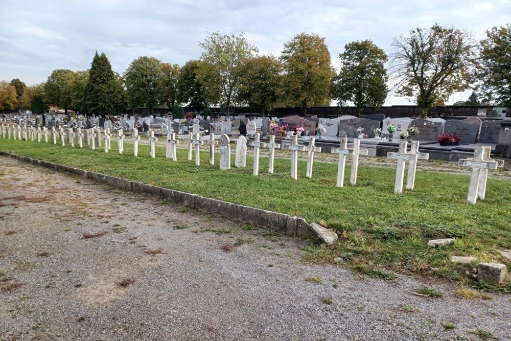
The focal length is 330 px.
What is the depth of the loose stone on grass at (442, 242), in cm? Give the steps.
Endpoints: (426, 244), (455, 240)
Physical size ≈ 36.2 cm
Size in the image = √((455 − 426)² + (244 − 240)²) = 29 px
Distance = focal length × physical size ÷ size in the image = 330 × 36.2 ÷ 29 = 411.9 cm
